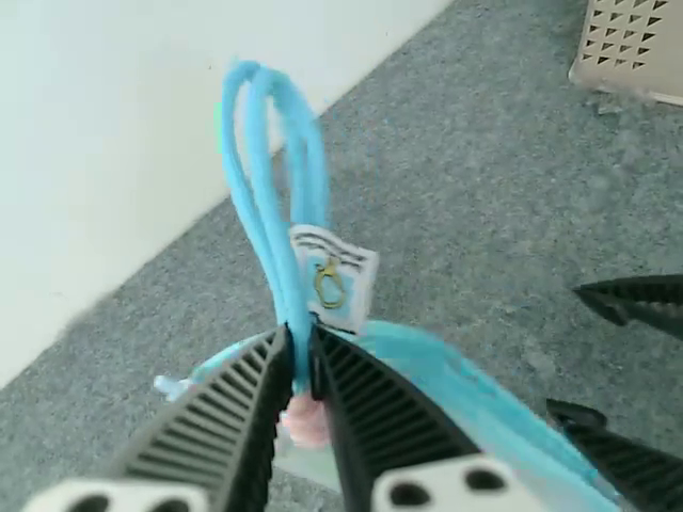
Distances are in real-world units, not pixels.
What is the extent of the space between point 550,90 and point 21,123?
454mm

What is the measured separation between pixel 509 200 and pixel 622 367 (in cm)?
15.8

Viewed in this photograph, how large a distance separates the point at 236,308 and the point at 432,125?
10.19 inches

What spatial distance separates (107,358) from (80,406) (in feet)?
0.146

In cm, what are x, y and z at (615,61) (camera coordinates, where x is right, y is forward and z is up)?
(24.3, 42.3, 17.3)

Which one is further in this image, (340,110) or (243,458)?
(340,110)

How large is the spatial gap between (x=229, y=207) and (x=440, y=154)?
0.213 m

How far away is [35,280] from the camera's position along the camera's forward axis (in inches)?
17.52

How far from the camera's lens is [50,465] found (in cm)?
40.2

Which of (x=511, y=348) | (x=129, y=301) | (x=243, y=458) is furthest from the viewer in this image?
(x=129, y=301)

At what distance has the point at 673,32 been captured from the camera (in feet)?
1.222

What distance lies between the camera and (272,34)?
0.449m

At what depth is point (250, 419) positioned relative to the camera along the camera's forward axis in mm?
89

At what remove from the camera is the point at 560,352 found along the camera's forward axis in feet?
1.163

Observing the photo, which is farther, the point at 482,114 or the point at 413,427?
the point at 482,114

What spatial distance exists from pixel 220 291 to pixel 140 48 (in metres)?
0.211

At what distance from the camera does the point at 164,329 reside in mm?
439

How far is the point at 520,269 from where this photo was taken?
1.276 feet

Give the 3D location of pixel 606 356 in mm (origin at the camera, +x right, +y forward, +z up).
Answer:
(193, 347, -70)

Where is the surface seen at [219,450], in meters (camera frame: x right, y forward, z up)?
(-0.020, 0.082, -0.033)

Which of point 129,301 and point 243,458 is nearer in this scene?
point 243,458

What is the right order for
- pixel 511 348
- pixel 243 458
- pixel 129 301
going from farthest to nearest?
pixel 129 301 > pixel 511 348 > pixel 243 458

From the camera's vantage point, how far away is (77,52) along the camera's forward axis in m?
0.355
